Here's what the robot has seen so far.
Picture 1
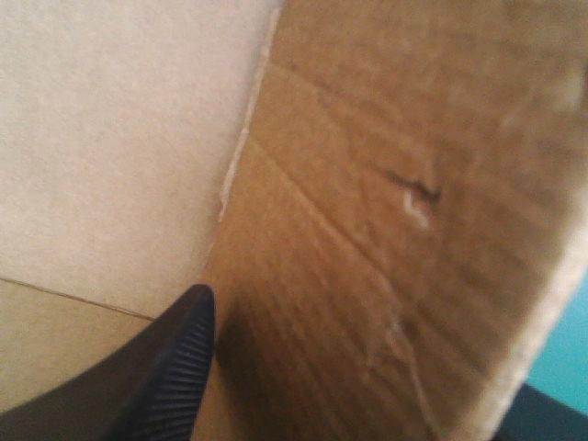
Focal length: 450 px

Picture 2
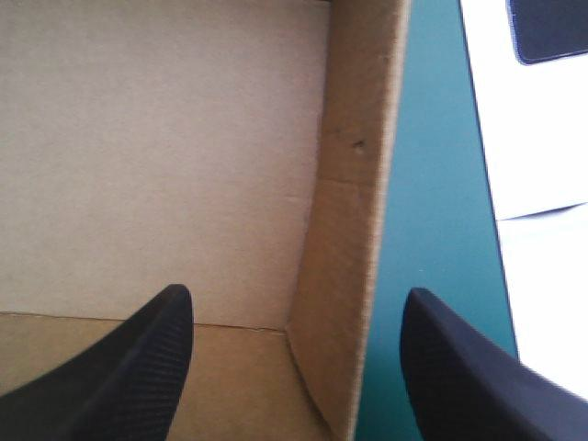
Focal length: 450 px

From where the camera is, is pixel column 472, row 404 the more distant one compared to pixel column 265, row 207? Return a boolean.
false
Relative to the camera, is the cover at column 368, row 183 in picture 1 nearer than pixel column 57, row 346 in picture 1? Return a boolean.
true
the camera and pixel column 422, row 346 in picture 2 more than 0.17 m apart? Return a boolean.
false
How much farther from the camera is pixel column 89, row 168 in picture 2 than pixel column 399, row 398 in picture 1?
0.176 m
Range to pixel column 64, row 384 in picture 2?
0.074 m
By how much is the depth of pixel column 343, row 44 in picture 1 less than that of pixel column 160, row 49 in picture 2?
0.150 m
